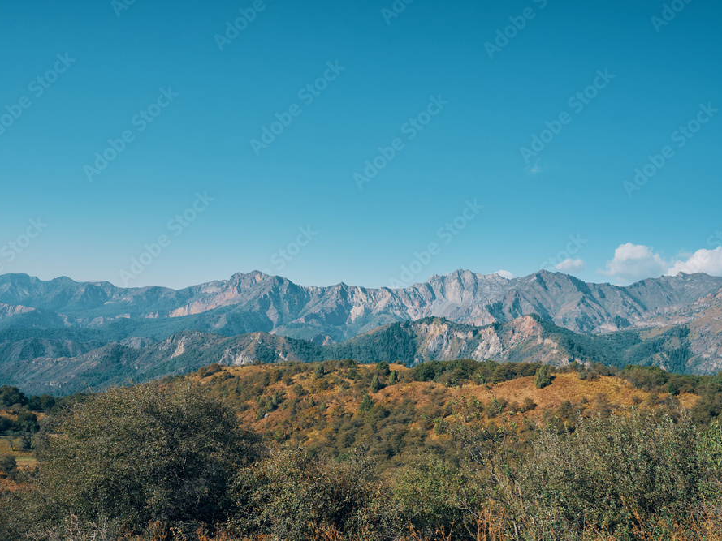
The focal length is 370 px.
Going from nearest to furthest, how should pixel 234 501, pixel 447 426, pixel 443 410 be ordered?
pixel 447 426 < pixel 234 501 < pixel 443 410

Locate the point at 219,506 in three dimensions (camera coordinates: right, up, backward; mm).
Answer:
(-8233, -13794, -21017)

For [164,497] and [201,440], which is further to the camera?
[201,440]

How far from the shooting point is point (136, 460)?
67.4 feet

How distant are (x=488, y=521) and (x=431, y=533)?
470 centimetres

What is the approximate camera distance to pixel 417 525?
20.7 metres

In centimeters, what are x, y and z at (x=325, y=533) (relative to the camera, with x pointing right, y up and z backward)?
(-175, -1263, -1753)

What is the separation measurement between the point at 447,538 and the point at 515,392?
2360 inches

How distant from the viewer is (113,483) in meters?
20.1

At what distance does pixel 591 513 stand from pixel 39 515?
28.9m

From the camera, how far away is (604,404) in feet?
187

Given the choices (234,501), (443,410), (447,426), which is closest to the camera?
(447,426)

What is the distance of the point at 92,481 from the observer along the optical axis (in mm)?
19800

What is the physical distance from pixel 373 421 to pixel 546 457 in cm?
5837

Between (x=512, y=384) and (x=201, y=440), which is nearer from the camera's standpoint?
(x=201, y=440)

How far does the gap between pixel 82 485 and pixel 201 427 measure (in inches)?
266

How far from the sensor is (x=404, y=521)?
19954mm

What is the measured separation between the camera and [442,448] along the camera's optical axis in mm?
56067

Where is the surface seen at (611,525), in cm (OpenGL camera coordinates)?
(1135, -1167, -1733)

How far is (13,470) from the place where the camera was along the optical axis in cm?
4574

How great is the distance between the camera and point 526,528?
15.3 metres

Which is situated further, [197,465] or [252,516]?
[197,465]

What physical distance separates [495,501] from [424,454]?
70.0 feet
